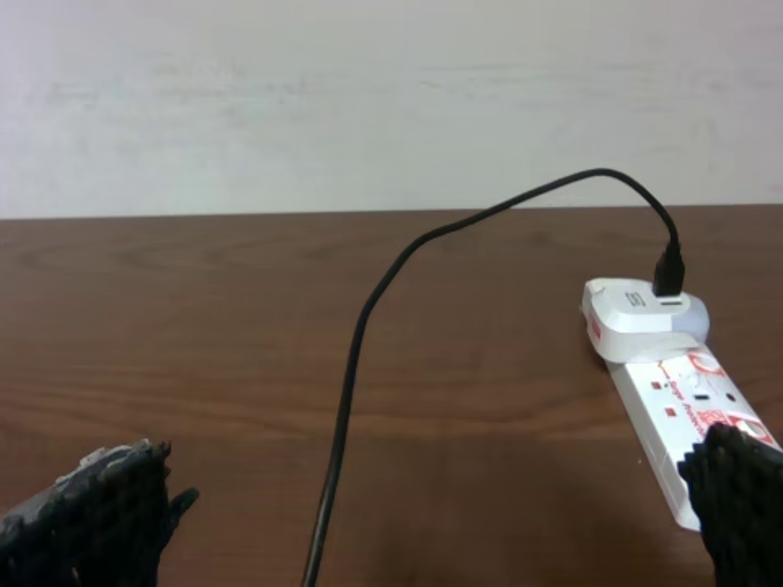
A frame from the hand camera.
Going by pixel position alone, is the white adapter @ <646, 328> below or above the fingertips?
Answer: In the image, the white adapter @ <646, 328> is above the fingertips.
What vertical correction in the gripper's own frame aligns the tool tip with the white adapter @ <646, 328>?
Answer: Shift 8.2 centimetres down.
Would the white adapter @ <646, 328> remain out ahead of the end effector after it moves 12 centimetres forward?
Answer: yes
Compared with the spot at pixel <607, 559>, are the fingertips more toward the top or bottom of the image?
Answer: The fingertips are closer to the top edge than the spot at pixel <607, 559>.
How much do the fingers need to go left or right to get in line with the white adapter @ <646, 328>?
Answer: Should be 13.8 centimetres right.
